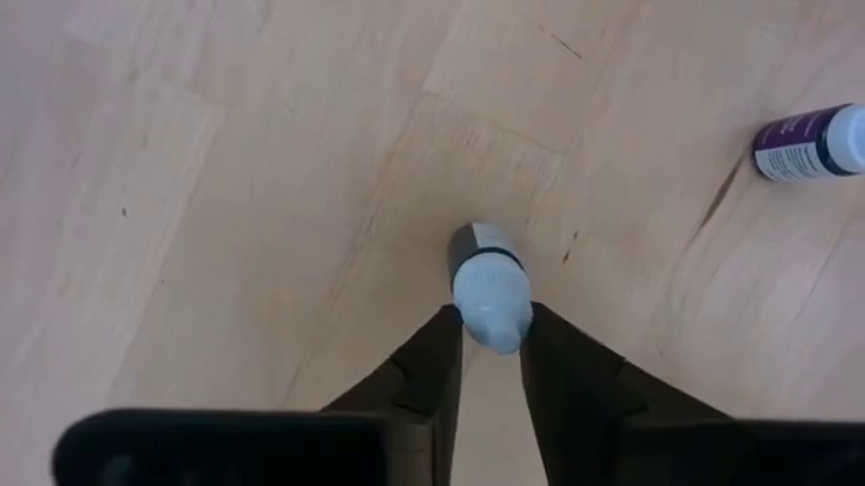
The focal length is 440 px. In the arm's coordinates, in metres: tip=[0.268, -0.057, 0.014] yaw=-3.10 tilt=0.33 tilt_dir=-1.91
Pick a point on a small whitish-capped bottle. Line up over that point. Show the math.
Small whitish-capped bottle: at (487, 286)
Where the gripper would land: (476, 323)
Error right in the image ≈ -0.002 m
Error up in the image ≈ 0.011 m
Image right, in the arm's axes = (cos(yaw), sin(yaw)) = (cos(-3.10), sin(-3.10)) = (-0.999, -0.042)
Image up, in the arm's axes = (-sin(yaw), cos(yaw)) = (0.042, -0.999)
Move = error right · image right + error up · image up = -0.002 · (-0.999, -0.042) + 0.011 · (0.042, -0.999) = (0.002, -0.011) m
Target = tip + move = (0.268, -0.057) + (0.002, -0.011) = (0.270, -0.068) m
Distance to move = √(0.002² + (-0.011)²) = 0.011 m
Lined up already (within 0.02 m)? 0.011 < 0.02, so yes
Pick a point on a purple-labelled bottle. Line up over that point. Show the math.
Purple-labelled bottle: at (806, 143)
Where the gripper would land: (476, 323)
Error right in the image ≈ 0.092 m
Error up in the image ≈ 0.046 m
Image right, in the arm's axes = (cos(yaw), sin(yaw)) = (cos(-3.10), sin(-3.10)) = (-0.999, -0.042)
Image up, in the arm's axes = (-sin(yaw), cos(yaw)) = (0.042, -0.999)
Move = error right · image right + error up · image up = 0.092 · (-0.999, -0.042) + 0.046 · (0.042, -0.999) = (-0.090, -0.050) m
Target = tip + move = (0.268, -0.057) + (-0.090, -0.050) = (0.178, -0.107) m
Distance to move = √((-0.090)² + (-0.050)²) = 0.103 m
Lined up already (within 0.02 m)? 0.103 ≥ 0.02, so no
